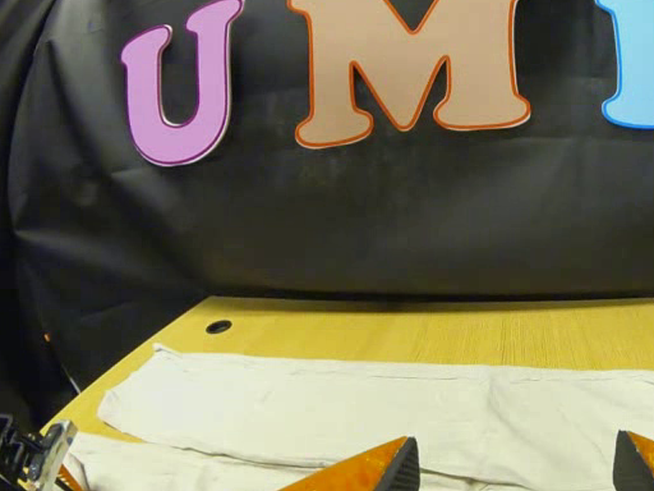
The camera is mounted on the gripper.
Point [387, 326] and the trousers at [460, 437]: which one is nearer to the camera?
The trousers at [460, 437], by the look of it.
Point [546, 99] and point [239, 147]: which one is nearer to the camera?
Point [546, 99], by the look of it.
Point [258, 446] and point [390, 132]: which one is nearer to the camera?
Point [258, 446], by the look of it.
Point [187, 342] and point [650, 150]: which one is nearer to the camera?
Point [650, 150], by the look of it.
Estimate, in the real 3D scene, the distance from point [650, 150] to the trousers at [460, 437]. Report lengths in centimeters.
It comes to 52.9 cm.
